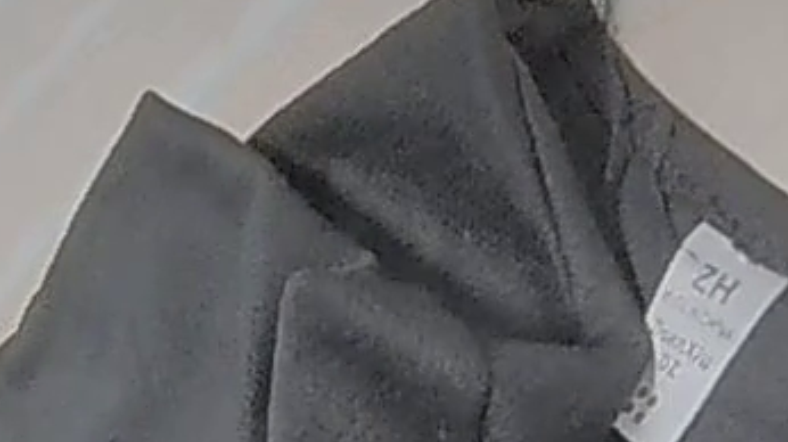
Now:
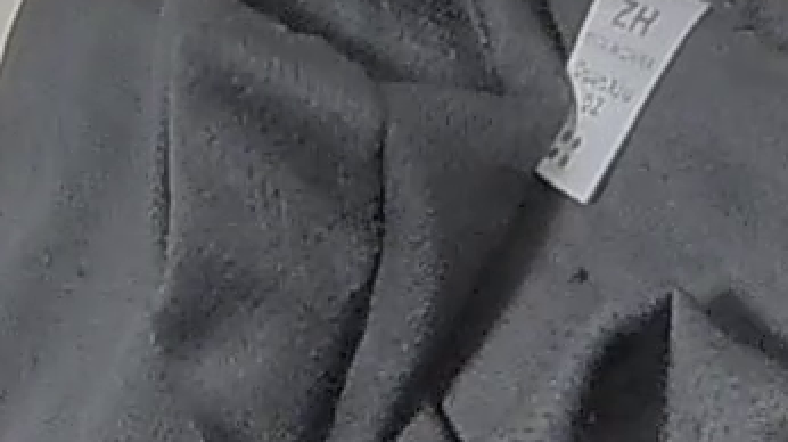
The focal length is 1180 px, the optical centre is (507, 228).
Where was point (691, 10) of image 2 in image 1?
[771, 284]
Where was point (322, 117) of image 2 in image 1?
[430, 377]
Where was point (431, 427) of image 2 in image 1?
out of view
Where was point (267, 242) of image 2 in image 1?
out of view
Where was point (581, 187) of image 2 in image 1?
out of view
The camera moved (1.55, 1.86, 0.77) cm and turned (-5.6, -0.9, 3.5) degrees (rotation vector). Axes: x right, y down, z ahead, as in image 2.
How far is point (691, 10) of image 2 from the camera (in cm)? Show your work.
Same point in image 1: (771, 284)
Lens distortion: small
Without the rotation = (771, 284) rotated by (5.6, 0.9, -3.5) degrees = (790, 152)
Shift in y = 152 − 10 = 142 px
Pixels from centre = 152 − 228 = -76 px
Depth = (focal length × move down − pixels from centre × move ahead) / shift = (1180 × 1.86 − (-76) × 0.77) / 142 = (2194.8 − (-58.52)) / 142 = 2253.32 / 142 = 15.9 cm
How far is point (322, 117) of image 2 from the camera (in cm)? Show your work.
Same point in image 1: (430, 377)
Lens distortion: small
Without the rotation = (430, 377) rotated by (5.6, 0.9, -3.5) degrees = (455, 265)
Shift in y = 265 − 117 = 148 px
Pixels from centre = 265 − 228 = 37 px
Depth = (focal length × move down − pixels from centre × move ahead) / shift = (1180 × 1.86 − 37 × 0.77) / 148 = (2194.8 − 28.49) / 148 = 2166.31 / 148 = 14.6 cm
